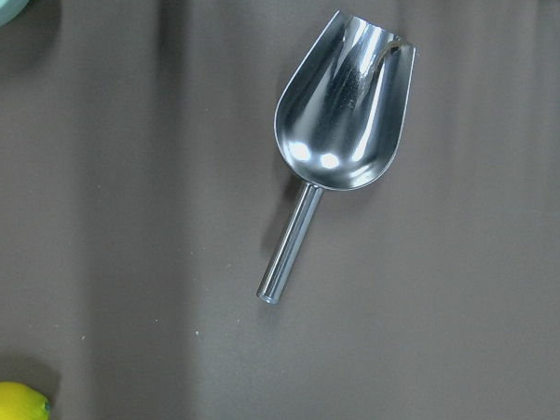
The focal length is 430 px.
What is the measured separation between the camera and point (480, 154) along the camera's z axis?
1.221ft

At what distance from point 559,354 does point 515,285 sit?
8.0 centimetres

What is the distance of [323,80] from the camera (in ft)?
1.090

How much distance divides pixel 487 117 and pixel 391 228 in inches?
4.94

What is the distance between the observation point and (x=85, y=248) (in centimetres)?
36.3

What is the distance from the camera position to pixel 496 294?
385mm

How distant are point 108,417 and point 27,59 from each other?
31.1 cm

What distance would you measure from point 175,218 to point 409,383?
0.839 ft

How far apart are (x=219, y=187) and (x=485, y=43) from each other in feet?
0.841

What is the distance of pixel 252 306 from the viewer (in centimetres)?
37.5

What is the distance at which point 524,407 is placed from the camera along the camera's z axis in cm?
39.6

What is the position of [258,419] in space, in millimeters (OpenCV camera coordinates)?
(-19, 188, 385)

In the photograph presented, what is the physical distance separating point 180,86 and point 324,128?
0.411 ft

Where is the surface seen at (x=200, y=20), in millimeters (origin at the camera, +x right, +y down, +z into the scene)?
(-64, -155, 351)

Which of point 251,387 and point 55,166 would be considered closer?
point 55,166

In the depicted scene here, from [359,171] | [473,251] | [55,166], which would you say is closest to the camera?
[359,171]

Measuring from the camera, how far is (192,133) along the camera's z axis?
14.12 inches

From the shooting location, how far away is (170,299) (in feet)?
1.217

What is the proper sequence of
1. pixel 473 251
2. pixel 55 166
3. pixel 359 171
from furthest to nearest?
pixel 473 251 → pixel 55 166 → pixel 359 171

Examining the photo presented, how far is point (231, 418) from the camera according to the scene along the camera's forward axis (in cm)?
38.4

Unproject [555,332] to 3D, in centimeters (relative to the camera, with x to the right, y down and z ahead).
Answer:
(25.2, 11.3, 39.1)

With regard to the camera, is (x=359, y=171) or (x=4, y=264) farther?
(x=4, y=264)

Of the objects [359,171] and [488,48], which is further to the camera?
[488,48]
